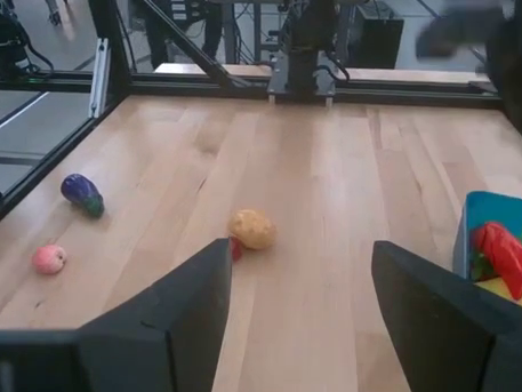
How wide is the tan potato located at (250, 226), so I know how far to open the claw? approx. 51 millimeters
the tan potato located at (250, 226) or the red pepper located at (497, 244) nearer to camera the red pepper
